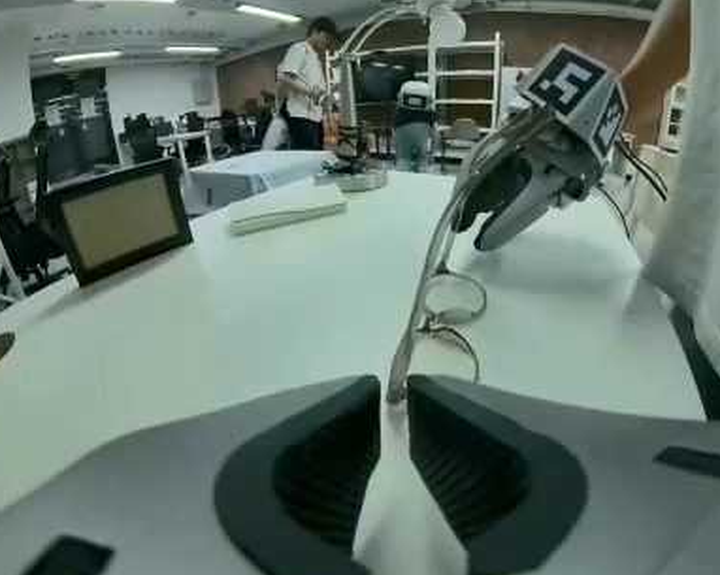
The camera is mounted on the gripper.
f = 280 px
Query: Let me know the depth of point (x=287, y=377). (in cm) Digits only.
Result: 18.1
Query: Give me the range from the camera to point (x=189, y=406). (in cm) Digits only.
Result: 16.4
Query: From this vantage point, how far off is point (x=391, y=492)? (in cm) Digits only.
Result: 12.2
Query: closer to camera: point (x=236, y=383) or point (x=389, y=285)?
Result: point (x=236, y=383)
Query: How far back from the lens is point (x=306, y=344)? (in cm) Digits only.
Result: 20.5
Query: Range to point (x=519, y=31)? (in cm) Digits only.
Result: 276.6
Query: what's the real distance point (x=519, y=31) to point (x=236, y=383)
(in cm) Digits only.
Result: 523.8
